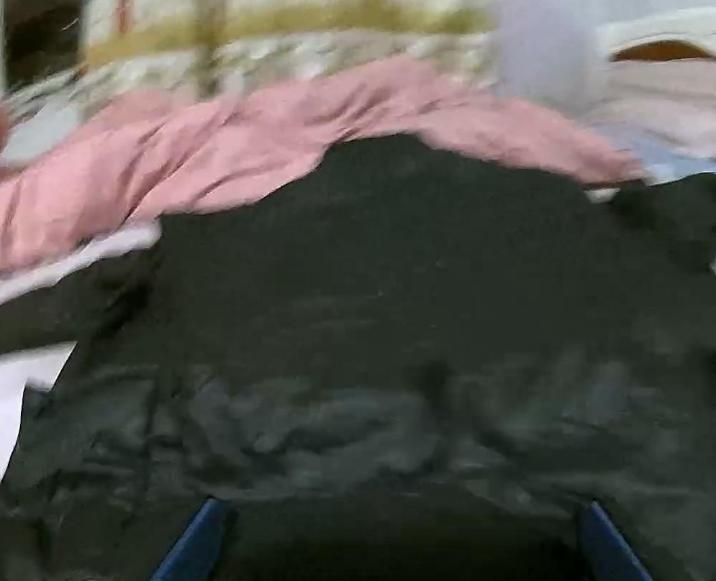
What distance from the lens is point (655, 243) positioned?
377mm

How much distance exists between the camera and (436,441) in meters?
0.173

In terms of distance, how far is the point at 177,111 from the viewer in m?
0.661

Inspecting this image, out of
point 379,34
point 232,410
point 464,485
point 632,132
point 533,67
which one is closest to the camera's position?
point 464,485

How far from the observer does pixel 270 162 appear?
587 millimetres

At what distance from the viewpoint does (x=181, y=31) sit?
3.139 ft

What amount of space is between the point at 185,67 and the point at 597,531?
1.251 m

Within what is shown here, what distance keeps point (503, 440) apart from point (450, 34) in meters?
1.306

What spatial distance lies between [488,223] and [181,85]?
0.997m

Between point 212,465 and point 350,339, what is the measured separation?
10.8 centimetres

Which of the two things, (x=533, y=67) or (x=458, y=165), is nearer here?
(x=458, y=165)

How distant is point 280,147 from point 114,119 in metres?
0.427

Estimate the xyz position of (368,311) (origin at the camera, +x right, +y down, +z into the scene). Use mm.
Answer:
(7, 13, 282)

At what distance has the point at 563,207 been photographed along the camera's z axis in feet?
1.539

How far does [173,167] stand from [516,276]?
1.715ft

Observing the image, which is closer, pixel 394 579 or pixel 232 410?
pixel 394 579

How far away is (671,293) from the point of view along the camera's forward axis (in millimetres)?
281

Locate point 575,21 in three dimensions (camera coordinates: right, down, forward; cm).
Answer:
(71.5, -99.8, 121.6)

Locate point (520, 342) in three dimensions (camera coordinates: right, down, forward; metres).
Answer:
(0.091, 0.028, 0.235)

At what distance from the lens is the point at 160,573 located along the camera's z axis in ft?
0.220

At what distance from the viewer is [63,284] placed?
372 millimetres

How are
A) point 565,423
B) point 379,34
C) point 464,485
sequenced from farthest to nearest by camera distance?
point 379,34 → point 565,423 → point 464,485

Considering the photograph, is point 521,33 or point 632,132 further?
point 521,33
